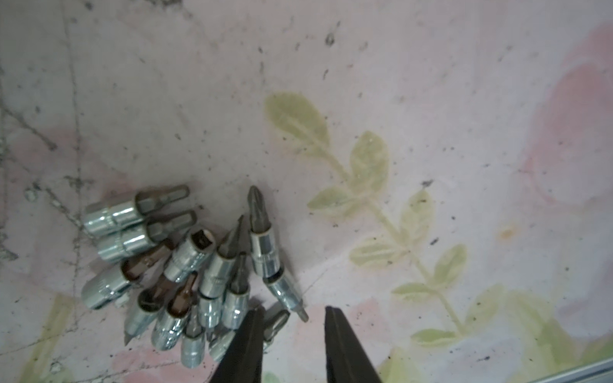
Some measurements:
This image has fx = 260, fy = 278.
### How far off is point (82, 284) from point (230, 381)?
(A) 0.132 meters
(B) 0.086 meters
B

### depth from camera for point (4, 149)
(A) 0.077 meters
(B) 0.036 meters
A

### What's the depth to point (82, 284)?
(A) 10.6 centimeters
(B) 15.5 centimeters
A

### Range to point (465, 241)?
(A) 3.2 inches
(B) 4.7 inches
B

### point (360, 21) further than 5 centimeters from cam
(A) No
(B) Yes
B

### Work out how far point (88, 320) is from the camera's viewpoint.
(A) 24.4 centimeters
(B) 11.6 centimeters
B

